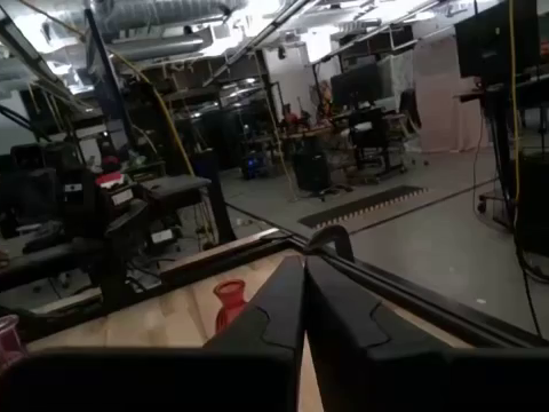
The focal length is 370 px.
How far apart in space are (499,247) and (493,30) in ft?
4.558

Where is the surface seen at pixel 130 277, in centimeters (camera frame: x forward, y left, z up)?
(72.5, 28.3, -14.1)

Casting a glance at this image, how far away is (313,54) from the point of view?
5.742m

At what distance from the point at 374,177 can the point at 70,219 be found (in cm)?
443.6

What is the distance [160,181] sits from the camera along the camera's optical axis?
1378mm

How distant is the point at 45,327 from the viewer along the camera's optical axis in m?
0.649

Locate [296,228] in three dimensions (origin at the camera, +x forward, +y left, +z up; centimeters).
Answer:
(369.3, -21.9, -22.1)

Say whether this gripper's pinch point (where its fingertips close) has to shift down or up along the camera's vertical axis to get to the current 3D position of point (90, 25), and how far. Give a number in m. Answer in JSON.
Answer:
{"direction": "up", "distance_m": 0.481}

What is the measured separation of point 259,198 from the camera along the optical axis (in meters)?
5.242

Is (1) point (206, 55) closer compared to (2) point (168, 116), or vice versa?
(2) point (168, 116)

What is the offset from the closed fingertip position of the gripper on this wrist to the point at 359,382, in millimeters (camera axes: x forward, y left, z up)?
(-49, -5, -10)

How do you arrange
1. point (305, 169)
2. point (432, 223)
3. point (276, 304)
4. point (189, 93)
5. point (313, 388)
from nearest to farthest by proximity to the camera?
1. point (276, 304)
2. point (313, 388)
3. point (432, 223)
4. point (305, 169)
5. point (189, 93)

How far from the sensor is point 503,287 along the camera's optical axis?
1.928 metres

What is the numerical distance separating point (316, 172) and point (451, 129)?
1.966 m

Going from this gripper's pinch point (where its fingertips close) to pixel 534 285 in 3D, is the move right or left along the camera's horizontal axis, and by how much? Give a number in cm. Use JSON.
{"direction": "right", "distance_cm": 130.1}

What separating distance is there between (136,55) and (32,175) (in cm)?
541.1

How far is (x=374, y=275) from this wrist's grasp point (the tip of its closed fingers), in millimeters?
476

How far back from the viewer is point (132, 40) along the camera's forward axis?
16.905ft

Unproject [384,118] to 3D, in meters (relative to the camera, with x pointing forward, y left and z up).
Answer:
(4.909, -1.451, 1.152)

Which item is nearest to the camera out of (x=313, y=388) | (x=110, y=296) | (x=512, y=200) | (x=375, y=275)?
(x=313, y=388)

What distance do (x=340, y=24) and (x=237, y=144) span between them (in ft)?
7.963

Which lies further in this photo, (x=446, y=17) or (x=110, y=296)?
(x=446, y=17)

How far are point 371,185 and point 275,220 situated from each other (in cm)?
133.9

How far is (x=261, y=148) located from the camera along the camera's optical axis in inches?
239.03

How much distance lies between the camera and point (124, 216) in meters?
0.731

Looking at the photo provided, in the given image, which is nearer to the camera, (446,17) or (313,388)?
(313,388)

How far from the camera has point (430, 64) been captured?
4.998 metres
